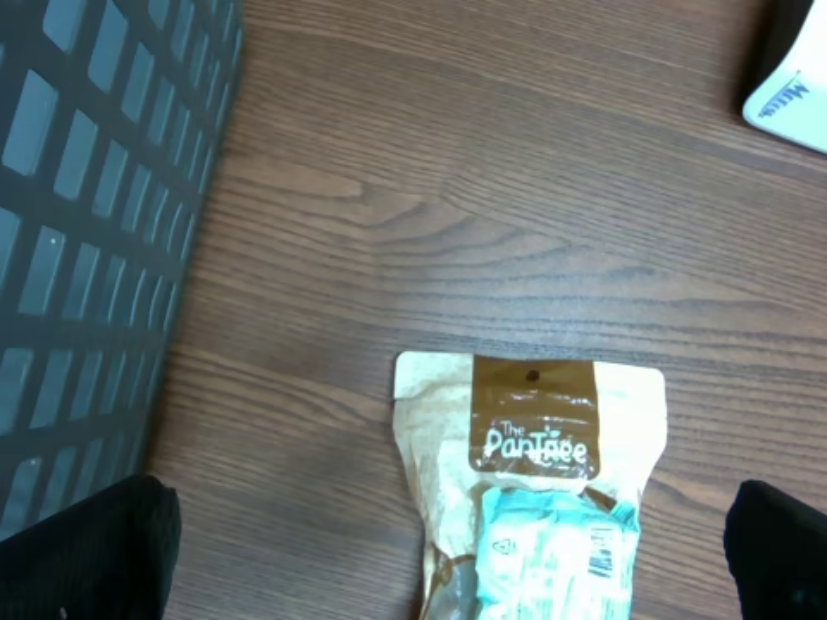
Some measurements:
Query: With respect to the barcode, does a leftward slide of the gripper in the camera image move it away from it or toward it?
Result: away from it
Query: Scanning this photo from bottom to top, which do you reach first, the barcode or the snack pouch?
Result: the barcode
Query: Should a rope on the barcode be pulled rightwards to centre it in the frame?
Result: no
